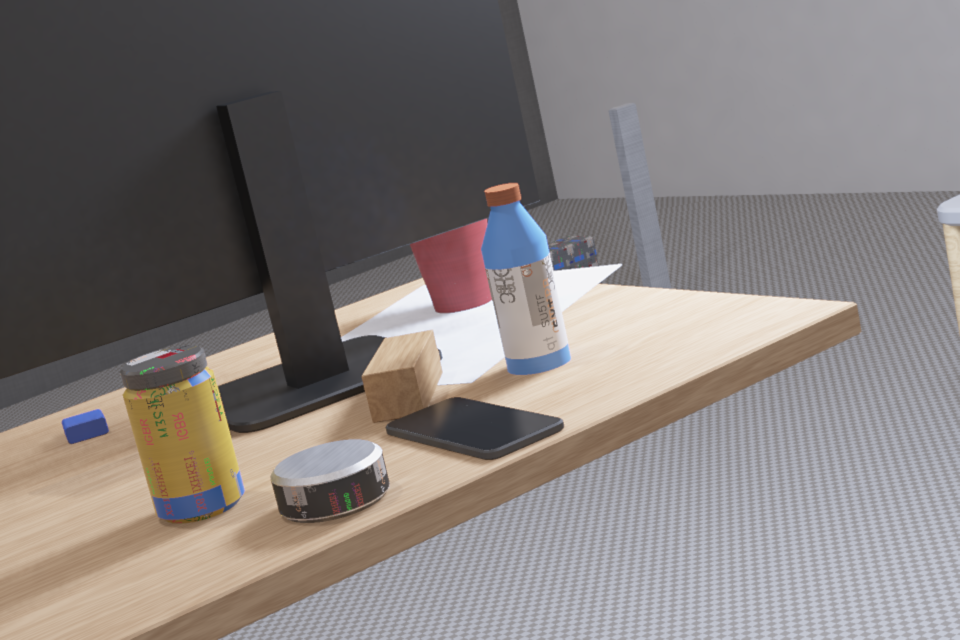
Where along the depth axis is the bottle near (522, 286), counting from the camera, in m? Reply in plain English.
It's roughly 1.43 meters from the lens.

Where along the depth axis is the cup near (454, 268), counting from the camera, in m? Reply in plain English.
It's roughly 1.72 meters from the lens.

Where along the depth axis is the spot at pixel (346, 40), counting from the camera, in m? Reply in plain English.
It's roughly 1.56 meters from the lens.

